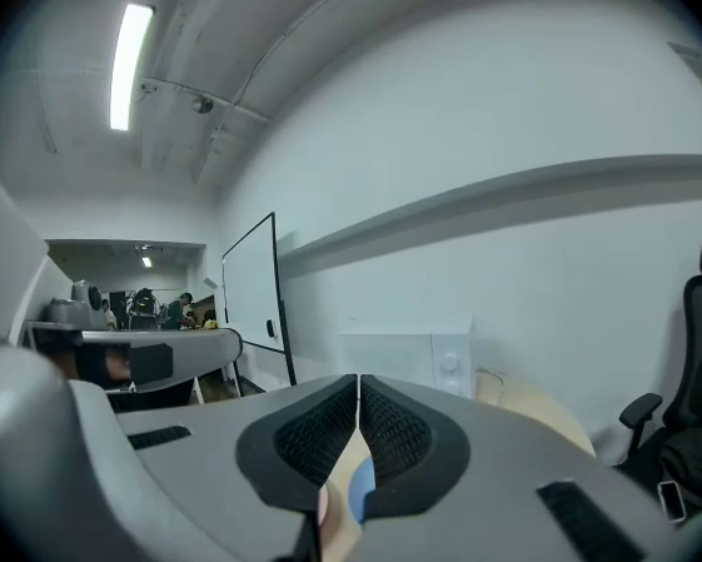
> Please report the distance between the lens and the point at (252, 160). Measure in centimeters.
178 centimeters
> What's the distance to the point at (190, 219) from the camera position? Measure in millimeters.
2249 millimeters
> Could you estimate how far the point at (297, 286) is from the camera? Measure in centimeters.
149 centimeters
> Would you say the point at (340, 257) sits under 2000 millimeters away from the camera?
yes
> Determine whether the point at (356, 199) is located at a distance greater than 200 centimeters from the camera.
no
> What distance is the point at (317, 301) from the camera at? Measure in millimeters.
1337 millimeters
